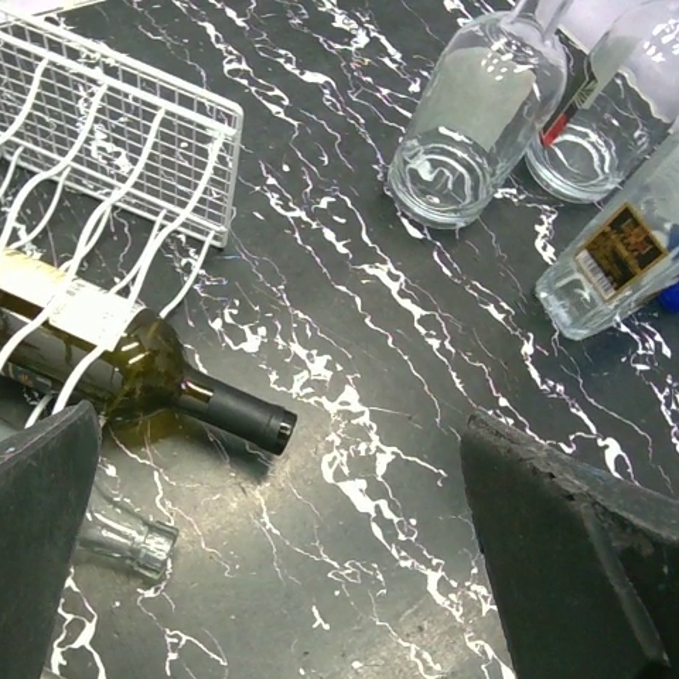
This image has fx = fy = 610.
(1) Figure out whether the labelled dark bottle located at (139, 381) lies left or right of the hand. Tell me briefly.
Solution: Left, as far as I can tell.
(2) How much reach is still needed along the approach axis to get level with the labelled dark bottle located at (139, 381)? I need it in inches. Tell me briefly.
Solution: I'd say 5.3 in.
